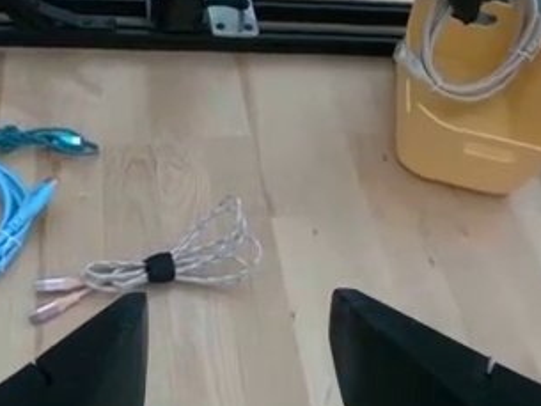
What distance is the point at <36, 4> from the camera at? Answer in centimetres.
I'd say 52.6 cm.
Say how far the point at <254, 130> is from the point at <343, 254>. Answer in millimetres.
Roughly 149 mm in a straight line.
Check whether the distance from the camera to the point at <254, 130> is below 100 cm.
yes
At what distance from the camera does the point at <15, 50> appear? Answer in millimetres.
Estimated at 547 mm.
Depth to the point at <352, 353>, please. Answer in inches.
The camera is 3.8 in from the point at <352, 353>.
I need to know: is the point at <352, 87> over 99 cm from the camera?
no
